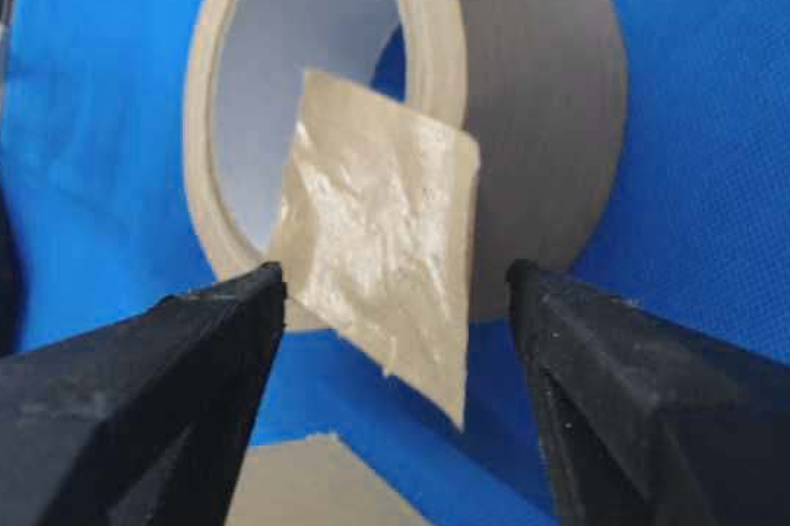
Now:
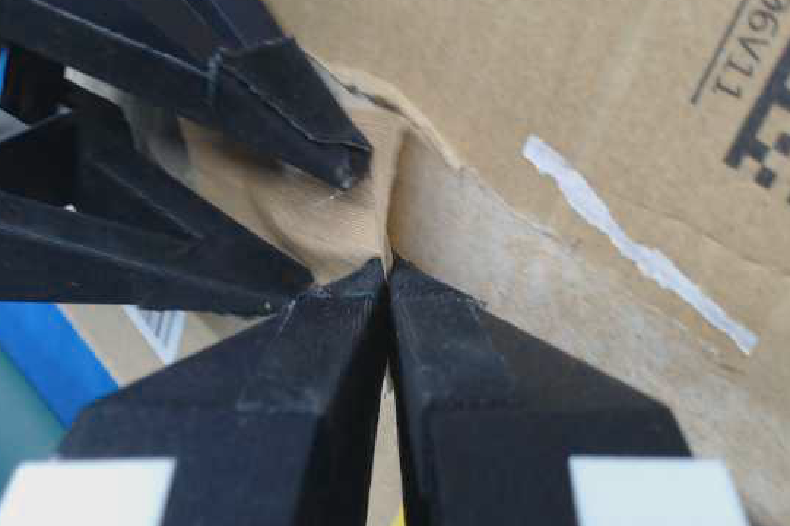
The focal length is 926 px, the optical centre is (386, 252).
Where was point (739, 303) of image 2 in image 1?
out of view
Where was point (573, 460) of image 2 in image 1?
on the gripper
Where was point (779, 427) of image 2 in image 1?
out of view
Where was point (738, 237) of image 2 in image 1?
out of view
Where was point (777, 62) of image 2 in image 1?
out of view
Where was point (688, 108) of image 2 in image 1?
out of view
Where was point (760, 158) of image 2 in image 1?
out of view
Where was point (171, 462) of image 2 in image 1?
on the gripper
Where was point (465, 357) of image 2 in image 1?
on the gripper
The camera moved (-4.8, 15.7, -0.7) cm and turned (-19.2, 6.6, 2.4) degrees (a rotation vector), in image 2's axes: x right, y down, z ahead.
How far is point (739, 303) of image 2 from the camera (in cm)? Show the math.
In image 1: out of view, so can't triangulate
Depth: about 12.2 cm
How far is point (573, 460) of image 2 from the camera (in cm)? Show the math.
In image 1: it moves with the camera, so can't triangulate
Depth: about 7.0 cm
